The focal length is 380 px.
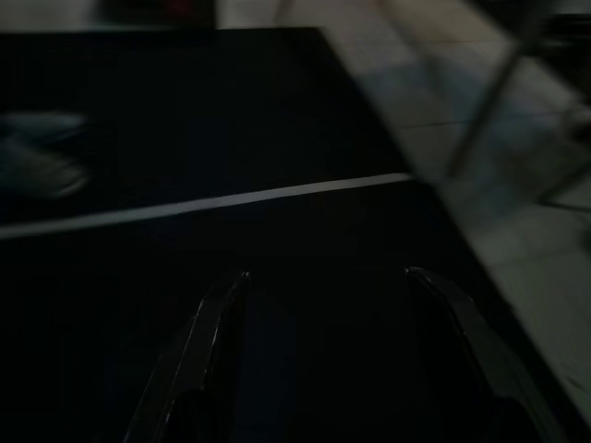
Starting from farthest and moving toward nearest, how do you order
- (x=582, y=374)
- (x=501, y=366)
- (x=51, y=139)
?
1. (x=51, y=139)
2. (x=582, y=374)
3. (x=501, y=366)

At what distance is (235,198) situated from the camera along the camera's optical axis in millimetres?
984

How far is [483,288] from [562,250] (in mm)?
330

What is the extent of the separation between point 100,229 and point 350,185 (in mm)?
655

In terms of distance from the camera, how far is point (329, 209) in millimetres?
1000

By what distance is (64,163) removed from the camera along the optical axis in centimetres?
95.3

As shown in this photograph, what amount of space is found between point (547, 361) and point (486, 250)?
293 millimetres

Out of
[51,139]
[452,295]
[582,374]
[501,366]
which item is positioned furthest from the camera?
[51,139]

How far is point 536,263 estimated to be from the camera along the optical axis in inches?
39.57

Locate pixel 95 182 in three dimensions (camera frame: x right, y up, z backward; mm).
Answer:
(-511, 83, -966)

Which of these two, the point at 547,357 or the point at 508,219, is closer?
the point at 547,357

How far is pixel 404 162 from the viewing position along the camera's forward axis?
1158mm

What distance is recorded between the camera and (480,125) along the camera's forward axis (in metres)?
1.064

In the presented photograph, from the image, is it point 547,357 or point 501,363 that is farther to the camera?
point 547,357

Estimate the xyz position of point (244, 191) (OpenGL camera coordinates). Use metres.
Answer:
(-0.133, 0.062, -1.004)

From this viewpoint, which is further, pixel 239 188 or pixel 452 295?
pixel 239 188

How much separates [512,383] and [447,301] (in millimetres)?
25

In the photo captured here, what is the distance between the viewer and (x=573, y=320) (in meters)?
0.914

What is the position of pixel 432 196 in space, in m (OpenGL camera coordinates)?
(0.402, 0.054, -1.084)

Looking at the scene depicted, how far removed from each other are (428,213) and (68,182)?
3.099ft

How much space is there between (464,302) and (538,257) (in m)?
1.123

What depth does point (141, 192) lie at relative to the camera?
3.159 feet

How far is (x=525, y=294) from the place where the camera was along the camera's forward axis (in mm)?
938
